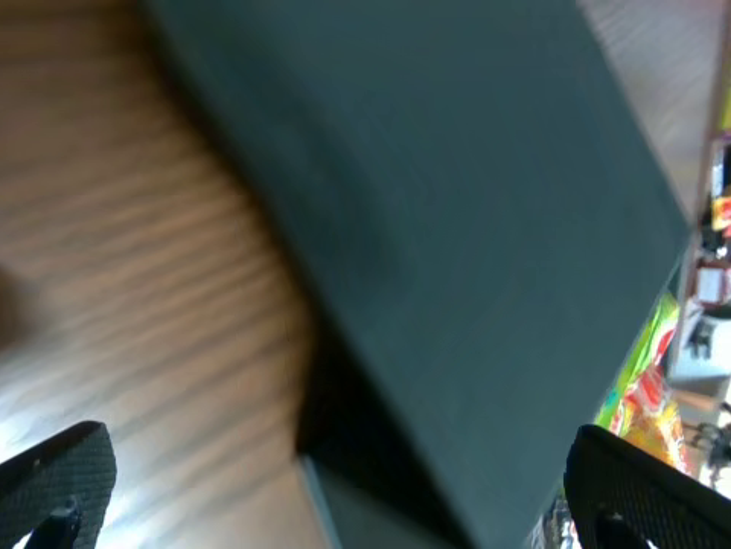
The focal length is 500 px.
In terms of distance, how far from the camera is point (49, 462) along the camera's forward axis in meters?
0.074

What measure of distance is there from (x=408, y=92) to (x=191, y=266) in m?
0.089

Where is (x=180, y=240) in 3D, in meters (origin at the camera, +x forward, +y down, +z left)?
(0.129, -0.009, 0.049)

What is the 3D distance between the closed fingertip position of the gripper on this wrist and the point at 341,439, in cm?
10.2

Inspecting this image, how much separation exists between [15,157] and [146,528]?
105mm

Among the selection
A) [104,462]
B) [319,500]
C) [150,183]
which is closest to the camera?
[104,462]

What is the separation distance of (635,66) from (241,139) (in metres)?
0.394

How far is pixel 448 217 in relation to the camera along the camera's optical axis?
0.516ft

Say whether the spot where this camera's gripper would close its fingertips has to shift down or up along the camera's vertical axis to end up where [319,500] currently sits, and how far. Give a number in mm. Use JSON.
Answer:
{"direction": "down", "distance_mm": 55}

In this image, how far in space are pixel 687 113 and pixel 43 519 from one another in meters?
0.698

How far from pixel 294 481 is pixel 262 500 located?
0.015 m

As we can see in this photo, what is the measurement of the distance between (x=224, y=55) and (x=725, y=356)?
11.863 ft

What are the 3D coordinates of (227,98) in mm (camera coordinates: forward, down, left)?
(125, -45, 36)

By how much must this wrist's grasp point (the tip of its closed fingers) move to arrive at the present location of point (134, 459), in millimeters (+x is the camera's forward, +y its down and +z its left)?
(34, 16, 56)

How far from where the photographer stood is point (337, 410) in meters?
0.193

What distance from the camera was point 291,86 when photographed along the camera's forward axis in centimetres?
13.7

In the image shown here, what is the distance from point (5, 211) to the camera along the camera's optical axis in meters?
0.097

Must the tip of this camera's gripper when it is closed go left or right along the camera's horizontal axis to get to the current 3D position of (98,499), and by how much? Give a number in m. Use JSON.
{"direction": "left", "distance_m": 0.043}

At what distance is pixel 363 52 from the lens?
15.4 centimetres

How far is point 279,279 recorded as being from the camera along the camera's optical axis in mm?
158

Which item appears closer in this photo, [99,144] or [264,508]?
[99,144]

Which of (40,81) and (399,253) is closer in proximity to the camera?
(40,81)

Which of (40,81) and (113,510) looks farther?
(113,510)

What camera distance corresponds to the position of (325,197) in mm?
136

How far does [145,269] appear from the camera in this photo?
0.402 ft

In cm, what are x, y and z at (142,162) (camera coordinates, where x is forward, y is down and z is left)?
(11.7, -2.7, 5.4)

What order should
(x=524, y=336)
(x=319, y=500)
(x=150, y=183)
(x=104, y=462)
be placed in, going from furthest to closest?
(x=319, y=500) > (x=524, y=336) > (x=150, y=183) > (x=104, y=462)
